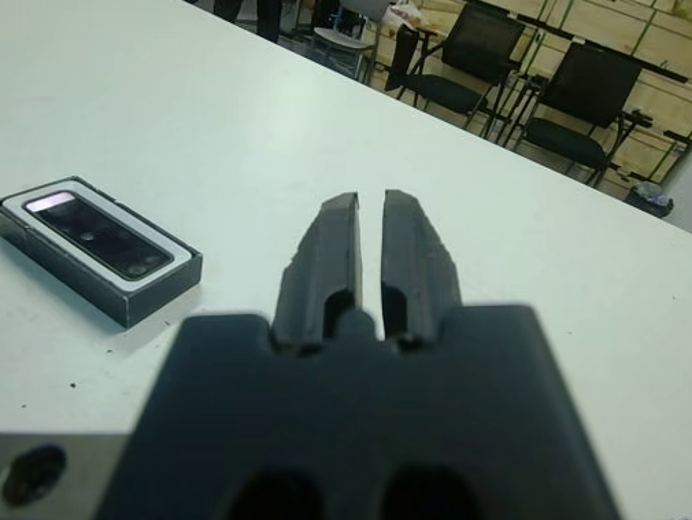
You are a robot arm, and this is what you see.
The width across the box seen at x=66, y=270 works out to 55 millimeters.
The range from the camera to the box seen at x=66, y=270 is 210 millimeters.
